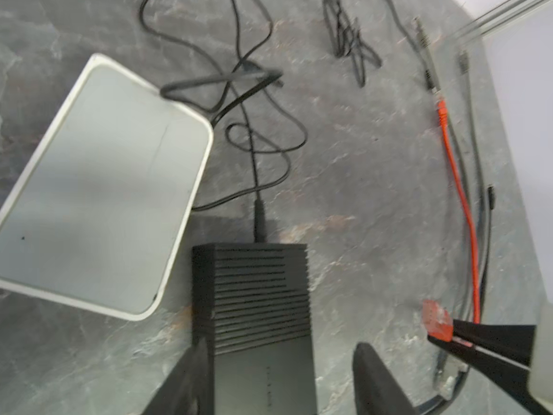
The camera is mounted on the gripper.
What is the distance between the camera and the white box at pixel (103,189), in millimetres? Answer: roughly 143 mm
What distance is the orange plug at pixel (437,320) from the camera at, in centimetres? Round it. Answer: roughly 17 cm
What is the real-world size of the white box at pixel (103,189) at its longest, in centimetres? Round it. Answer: roughly 10 cm
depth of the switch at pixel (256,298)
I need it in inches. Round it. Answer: roughly 7 in
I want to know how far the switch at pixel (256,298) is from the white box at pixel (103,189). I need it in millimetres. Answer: roughly 92 mm
